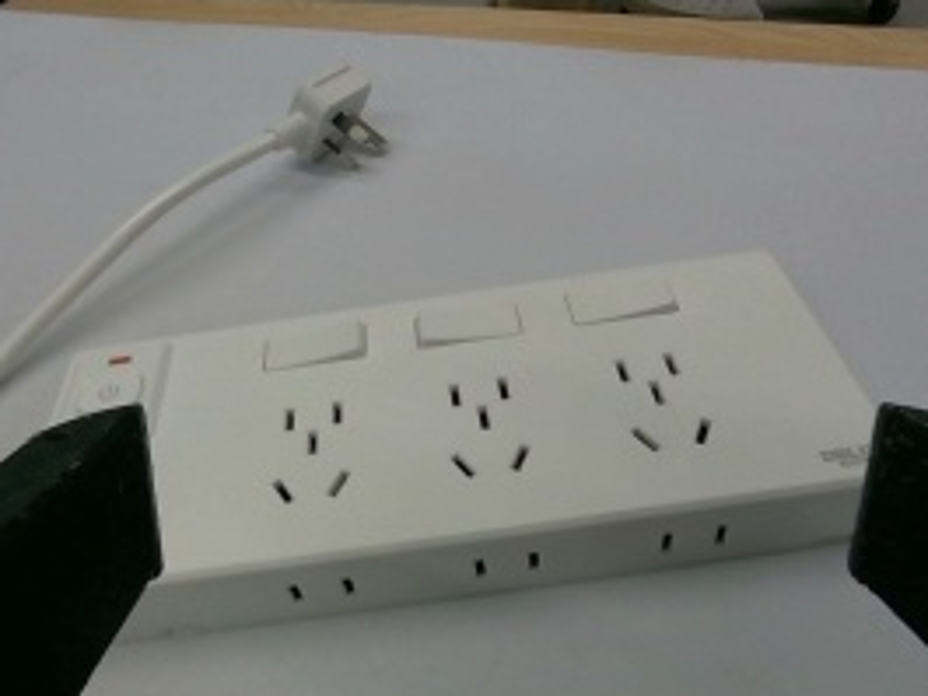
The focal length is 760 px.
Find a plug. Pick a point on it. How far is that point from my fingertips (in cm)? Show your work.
Where the fingertips would meet: pixel (492, 439), depth ≈ 11.2 cm
Plug: pixel (327, 127), depth ≈ 32.1 cm
Ahead = object depth - fingertip depth = 32.1 - 11.2 = 20.9 cm
Right of the fingertips ≈ -5.3 cm
Down from the fingertips ≈ -11.6 cm
Straight-line distance = sqrt(ahead^2 + right^2 + down^2) = sqrt(20.9^2 + (-5.3)^2 + (-11.6)^2) = 24.5 cm
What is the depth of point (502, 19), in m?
0.475
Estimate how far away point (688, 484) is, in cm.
17.2
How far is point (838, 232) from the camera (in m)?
0.264
